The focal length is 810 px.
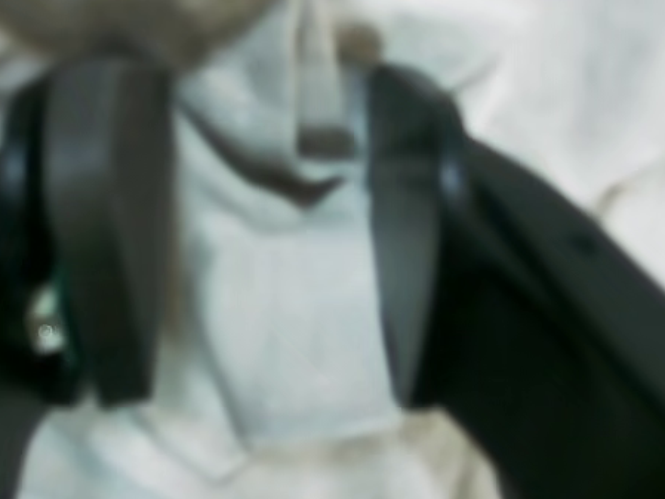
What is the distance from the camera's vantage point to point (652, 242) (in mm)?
162

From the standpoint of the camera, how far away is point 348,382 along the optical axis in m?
0.133

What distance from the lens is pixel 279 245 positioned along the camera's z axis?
12.6cm

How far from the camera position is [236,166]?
12.0cm

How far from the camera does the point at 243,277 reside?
0.414ft

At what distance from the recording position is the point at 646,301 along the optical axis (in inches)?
2.99
